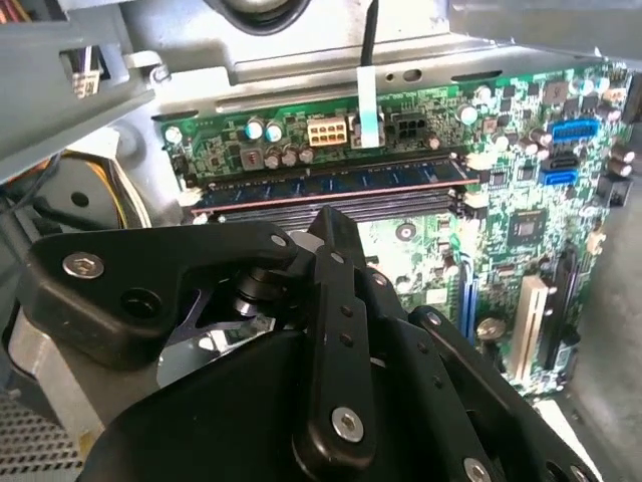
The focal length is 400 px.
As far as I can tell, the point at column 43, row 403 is 0.070 metres from the camera.
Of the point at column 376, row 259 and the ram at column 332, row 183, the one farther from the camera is the point at column 376, row 259.
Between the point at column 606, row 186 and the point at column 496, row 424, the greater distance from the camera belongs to the point at column 606, row 186.
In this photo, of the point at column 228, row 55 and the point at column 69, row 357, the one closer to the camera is the point at column 69, row 357.
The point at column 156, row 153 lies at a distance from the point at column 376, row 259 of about 0.141 metres.
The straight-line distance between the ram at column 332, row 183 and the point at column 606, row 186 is 0.151 metres.
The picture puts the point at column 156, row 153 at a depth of 0.219 metres.
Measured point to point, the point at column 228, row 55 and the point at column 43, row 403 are 0.177 metres apart.
